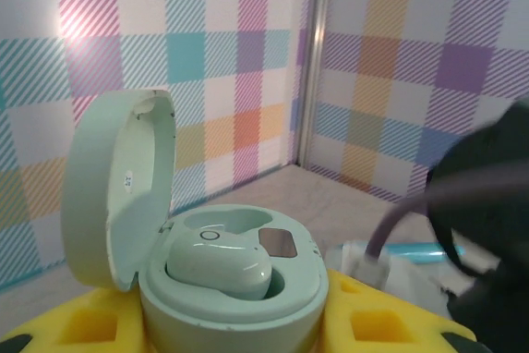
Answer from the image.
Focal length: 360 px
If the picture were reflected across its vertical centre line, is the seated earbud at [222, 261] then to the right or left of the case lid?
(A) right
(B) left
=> B
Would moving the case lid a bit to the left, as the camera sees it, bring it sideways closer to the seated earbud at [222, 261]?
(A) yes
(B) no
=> B
